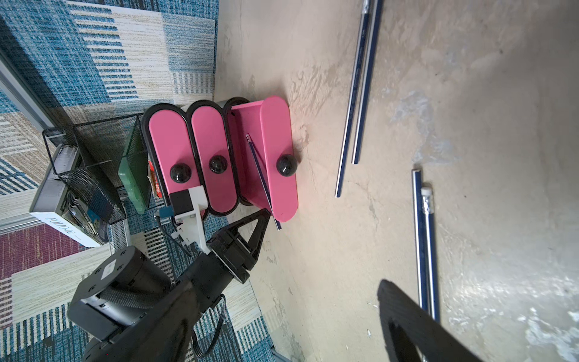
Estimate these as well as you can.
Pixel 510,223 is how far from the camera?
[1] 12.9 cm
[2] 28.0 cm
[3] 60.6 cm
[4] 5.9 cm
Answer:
[1] 12.9 cm
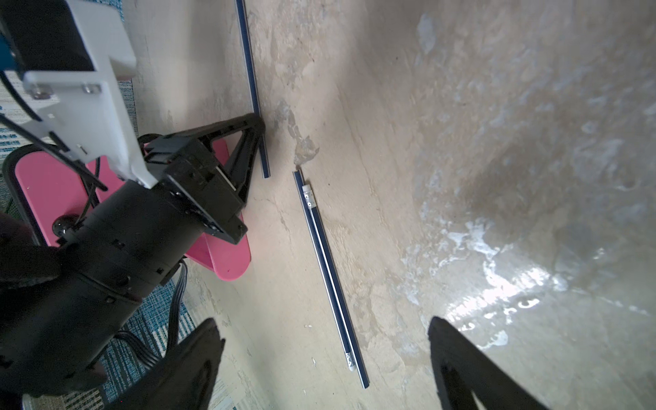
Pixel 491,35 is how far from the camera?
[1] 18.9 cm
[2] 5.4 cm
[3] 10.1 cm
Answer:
[3] 10.1 cm
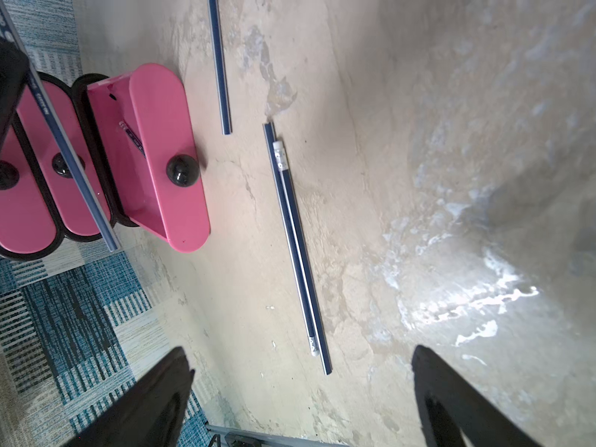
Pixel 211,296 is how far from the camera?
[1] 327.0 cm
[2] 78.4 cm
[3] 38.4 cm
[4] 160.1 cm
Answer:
[3] 38.4 cm
